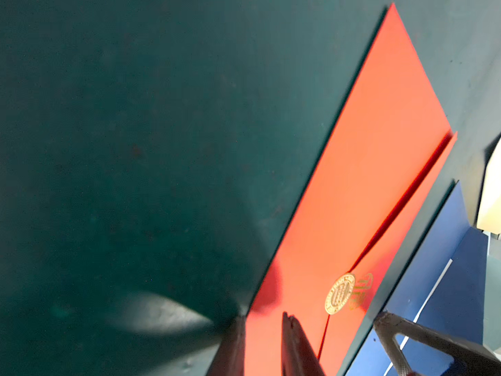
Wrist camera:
Q1. left or right to line up w/ the red envelope at [391, 142]?
A1. Right, I think.

Q2. In this wrist-cam shot, should you move up or down to point straight at the red envelope at [391, 142]?
A2. It has to go up to point at the red envelope at [391, 142].

Q3. Is the round gold sticker at [338, 296] to your left, gripper-wise?
A3. No

